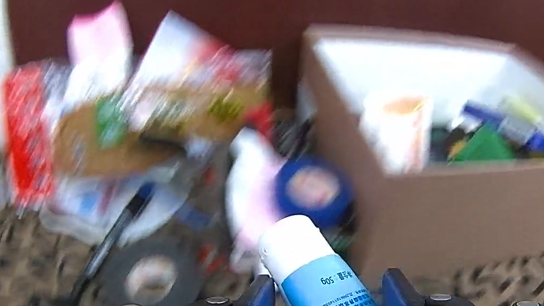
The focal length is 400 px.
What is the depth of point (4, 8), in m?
0.321
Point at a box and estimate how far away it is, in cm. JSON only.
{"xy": [436, 221], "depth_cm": 27.3}
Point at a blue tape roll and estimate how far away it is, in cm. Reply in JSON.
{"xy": [308, 187], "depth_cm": 29.4}
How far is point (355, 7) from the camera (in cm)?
43.7
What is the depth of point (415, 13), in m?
0.456
